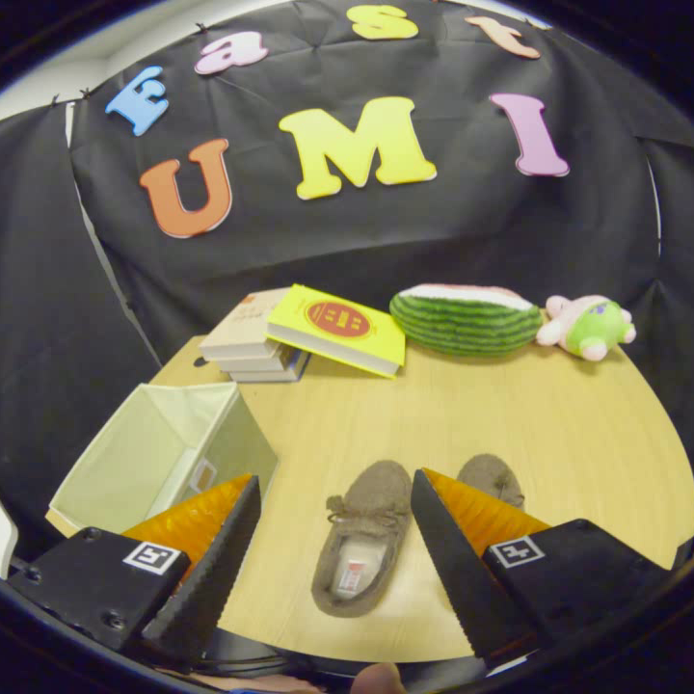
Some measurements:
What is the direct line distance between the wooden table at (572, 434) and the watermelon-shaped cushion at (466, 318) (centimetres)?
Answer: The distance is about 29.1 centimetres.
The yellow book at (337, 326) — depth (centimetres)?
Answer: 60.7 centimetres, roughly.
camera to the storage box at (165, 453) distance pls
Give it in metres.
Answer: 0.451 metres from the camera.
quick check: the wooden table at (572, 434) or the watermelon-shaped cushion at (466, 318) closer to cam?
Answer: The wooden table is closer.
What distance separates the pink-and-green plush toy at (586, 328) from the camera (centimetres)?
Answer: Around 44.1 centimetres.
